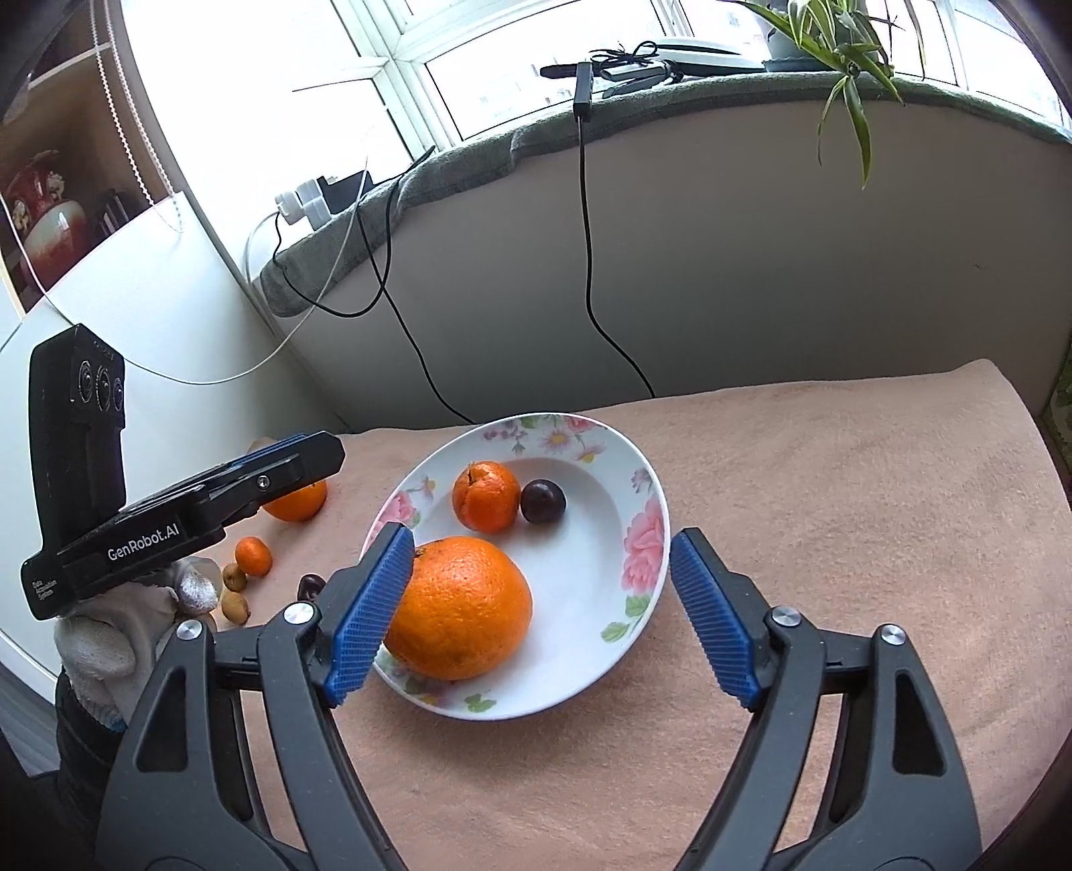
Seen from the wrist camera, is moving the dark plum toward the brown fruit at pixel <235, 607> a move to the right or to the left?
left

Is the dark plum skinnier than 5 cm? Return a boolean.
true

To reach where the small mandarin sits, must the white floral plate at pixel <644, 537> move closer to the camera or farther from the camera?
farther

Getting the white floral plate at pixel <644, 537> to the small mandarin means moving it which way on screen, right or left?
left

